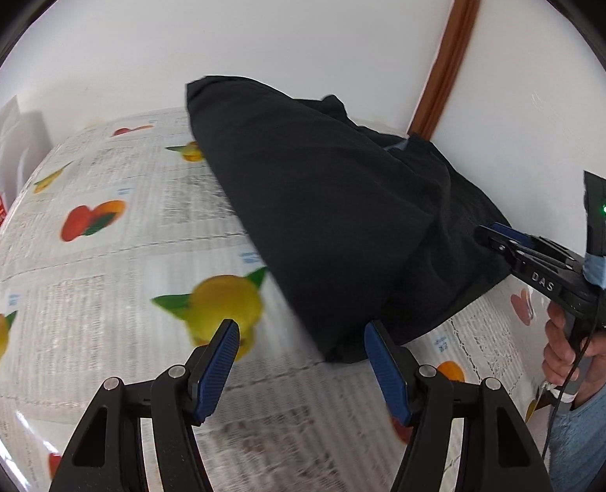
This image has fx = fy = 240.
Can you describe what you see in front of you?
A piece of black fabric lies partly folded on a table covered with a fruit-print cover, next to a white wall. Black gripper jaws with blue pads reach in from the bottom edge. On the right, a person's hand holds another black device with a blue pad.
What's the distance from my viewpoint to the fruit-print cloth at 110,245, in mm?
about 145 millimetres
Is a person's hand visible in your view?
Yes, a hand is visible at the right side.
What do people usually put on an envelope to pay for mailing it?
A postage stamp.
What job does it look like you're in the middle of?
It looks like I'm folding or spreading out a piece of black fabric on a table.
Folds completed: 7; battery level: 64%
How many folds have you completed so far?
I have completed 7 folds.
